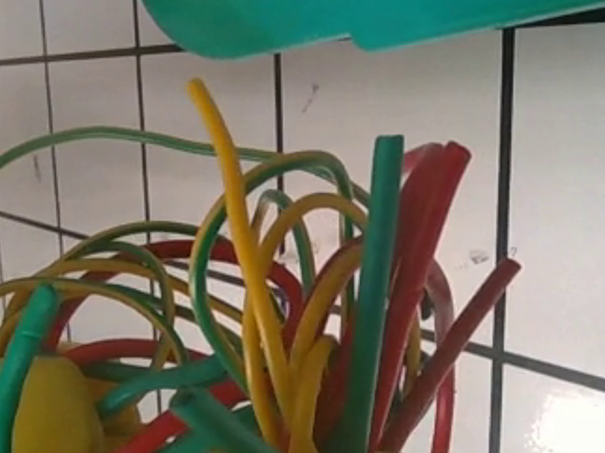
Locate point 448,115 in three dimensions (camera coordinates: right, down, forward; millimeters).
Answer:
(45, -34, 229)

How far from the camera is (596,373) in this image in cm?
20.5

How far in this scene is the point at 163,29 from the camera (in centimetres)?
15.0

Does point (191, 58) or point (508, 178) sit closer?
point (508, 178)

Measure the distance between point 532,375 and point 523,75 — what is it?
0.09 m

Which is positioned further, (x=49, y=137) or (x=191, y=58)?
(x=49, y=137)

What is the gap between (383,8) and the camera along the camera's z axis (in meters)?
0.11

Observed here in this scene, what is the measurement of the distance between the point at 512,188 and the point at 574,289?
0.111ft

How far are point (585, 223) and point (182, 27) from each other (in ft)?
0.40

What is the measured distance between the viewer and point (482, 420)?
236 millimetres

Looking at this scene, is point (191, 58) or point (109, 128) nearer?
point (191, 58)

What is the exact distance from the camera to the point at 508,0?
0.10m

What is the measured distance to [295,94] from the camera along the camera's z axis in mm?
278

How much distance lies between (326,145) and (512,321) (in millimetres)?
93

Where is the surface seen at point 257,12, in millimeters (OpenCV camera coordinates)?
(-8, -37, 130)

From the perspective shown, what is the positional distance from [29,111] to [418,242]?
403 millimetres

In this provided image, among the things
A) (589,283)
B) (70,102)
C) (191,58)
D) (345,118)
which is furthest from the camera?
(70,102)

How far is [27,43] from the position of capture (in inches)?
17.26

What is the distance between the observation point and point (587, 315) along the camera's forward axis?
0.20 meters

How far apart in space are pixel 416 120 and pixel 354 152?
30 mm

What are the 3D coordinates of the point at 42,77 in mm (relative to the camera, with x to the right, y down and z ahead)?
(-151, -86, 431)

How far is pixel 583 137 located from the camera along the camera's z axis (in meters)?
0.20

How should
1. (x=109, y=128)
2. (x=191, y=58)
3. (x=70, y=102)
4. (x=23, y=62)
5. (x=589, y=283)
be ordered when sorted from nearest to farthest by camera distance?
(x=589, y=283) → (x=191, y=58) → (x=109, y=128) → (x=70, y=102) → (x=23, y=62)
